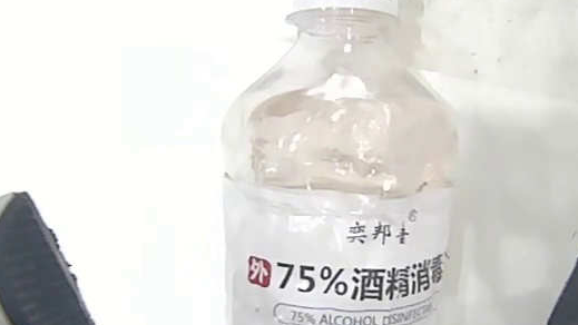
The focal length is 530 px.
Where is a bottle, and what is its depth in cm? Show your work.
Location: (338, 147)
Opposite edges: (226, 241), (446, 242)
Span in the image = sqrt((446 - 226)**2 + (242 - 241)**2) = 220 px
Physical span ~ 5.8 cm
Distance from the camera = focal length * physical span / span in the image = 530 * 5.8 / 220 = 14.0 cm
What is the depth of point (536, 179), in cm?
17.2
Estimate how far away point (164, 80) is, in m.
0.195
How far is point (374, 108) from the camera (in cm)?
13.1
